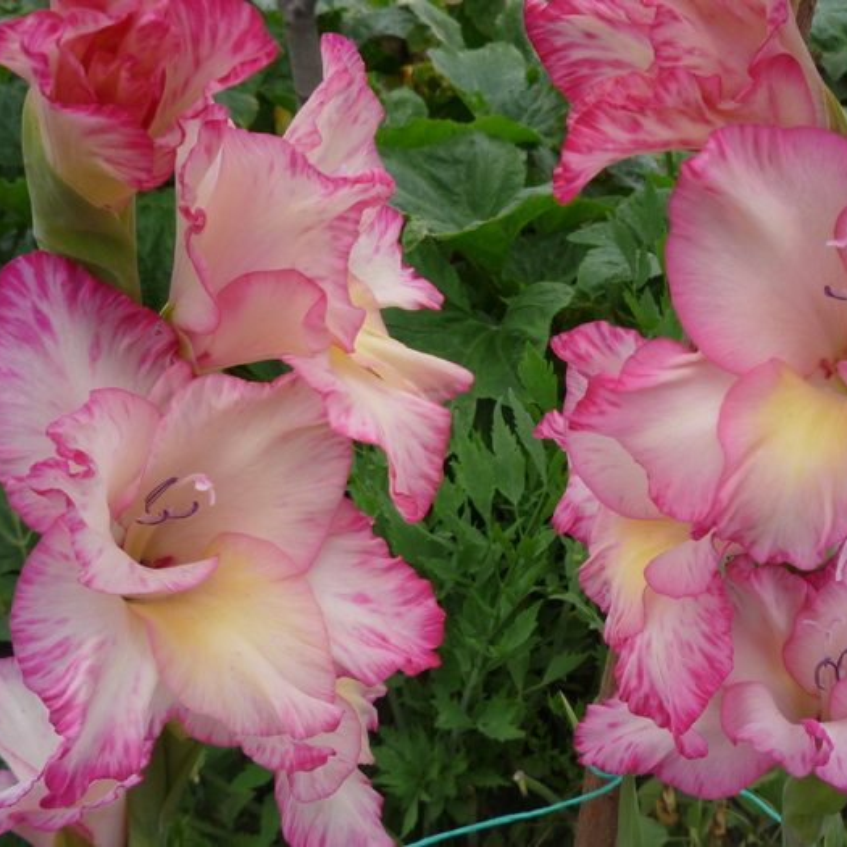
distance camera the pale pink petal at [83, 668]
0.330 meters
Point [81, 710] and point [609, 347]: which is further from the camera?
Point [609, 347]
depth from camera for point [307, 607]
0.355 meters
